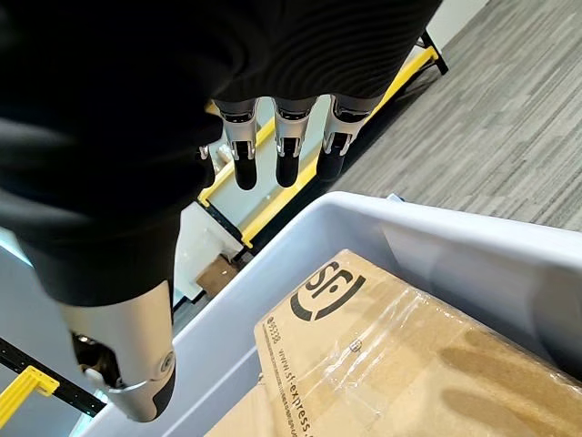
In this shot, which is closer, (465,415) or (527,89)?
(465,415)

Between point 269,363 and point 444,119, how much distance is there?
47.69 inches

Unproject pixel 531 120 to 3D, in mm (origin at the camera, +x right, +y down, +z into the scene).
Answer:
(683, -301, 762)

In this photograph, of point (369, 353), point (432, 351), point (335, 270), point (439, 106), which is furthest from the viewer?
point (439, 106)

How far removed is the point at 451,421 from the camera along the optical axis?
9.6 cm

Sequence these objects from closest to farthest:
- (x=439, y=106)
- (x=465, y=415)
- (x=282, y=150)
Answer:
(x=465, y=415) < (x=282, y=150) < (x=439, y=106)

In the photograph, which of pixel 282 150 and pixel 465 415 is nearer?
pixel 465 415

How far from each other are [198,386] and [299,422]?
0.195 metres

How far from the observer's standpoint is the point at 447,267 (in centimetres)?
13.3

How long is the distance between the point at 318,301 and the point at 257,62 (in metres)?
0.171

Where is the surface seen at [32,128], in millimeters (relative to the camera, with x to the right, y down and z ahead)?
(-35, -15, 41)

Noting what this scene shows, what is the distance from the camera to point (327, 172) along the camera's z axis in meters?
0.169

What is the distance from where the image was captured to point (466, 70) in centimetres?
125.5

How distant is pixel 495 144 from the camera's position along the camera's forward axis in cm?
79.6

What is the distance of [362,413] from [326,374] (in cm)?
3.2

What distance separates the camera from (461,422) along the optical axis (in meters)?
0.094

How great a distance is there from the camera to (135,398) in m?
0.074

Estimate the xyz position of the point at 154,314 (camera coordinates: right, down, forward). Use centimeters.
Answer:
(-2.8, 1.9, 6.6)

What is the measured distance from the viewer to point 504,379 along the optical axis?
94mm

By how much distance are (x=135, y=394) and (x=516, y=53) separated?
1.511m

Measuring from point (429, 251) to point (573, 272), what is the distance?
0.207 feet

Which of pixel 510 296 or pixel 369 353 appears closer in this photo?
pixel 510 296

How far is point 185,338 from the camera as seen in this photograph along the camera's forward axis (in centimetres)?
28.2
